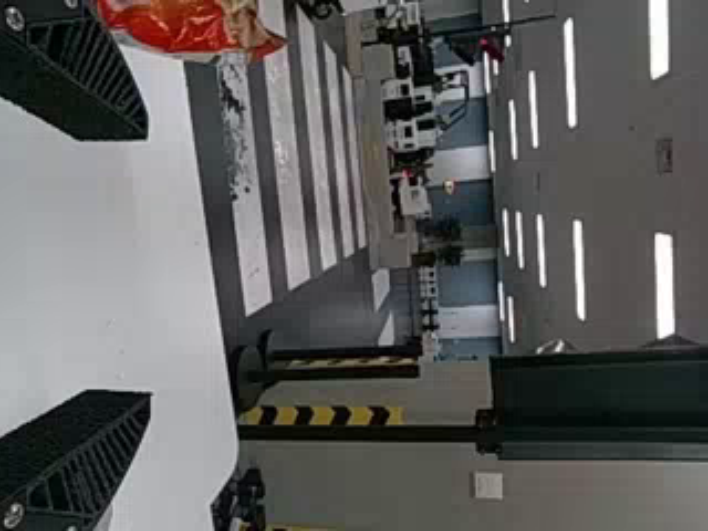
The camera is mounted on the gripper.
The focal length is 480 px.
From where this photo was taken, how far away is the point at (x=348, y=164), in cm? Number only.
566.2
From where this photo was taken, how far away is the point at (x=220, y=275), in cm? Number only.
227.2
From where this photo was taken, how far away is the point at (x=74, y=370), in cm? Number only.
38.4
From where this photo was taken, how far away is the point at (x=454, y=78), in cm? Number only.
1119.0
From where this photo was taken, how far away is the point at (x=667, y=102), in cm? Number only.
358.6
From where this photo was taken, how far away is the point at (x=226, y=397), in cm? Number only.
64.6
